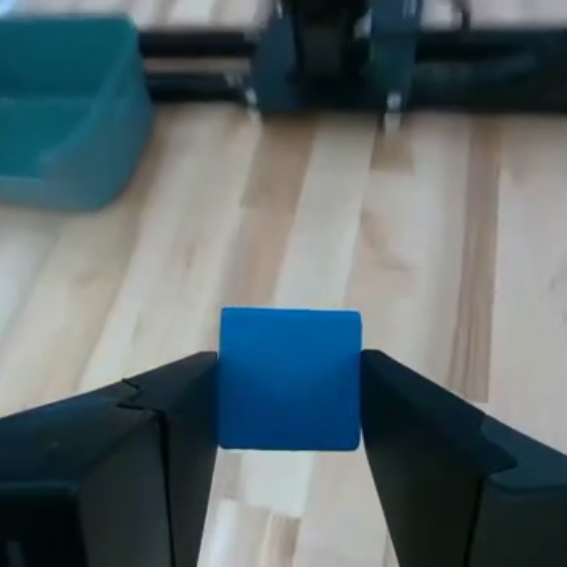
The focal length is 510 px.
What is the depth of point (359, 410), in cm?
10.1
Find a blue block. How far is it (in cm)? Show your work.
Location: (289, 372)
Opposite edges: (288, 450), (290, 311)
Span in the image = sqrt((290 - 288)**2 + (450 - 311)**2) = 139 px
True span ~ 2.9 cm
Depth = focal length * true span / span in the image = 510 * 2.9 / 139 = 10.6 cm
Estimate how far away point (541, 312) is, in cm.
29.6
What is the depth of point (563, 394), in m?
0.272
